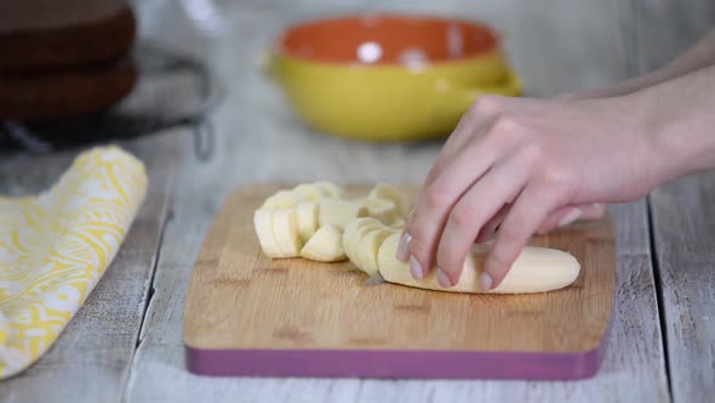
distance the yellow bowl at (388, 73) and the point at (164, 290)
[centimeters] 31
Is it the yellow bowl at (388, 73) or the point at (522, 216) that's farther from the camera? yellow bowl at (388, 73)
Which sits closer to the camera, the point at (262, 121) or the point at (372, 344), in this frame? point at (372, 344)
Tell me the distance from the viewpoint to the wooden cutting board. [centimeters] 91
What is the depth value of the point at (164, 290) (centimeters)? 100
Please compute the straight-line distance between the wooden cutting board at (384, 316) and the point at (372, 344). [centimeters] 4
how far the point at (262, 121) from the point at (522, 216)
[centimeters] 53
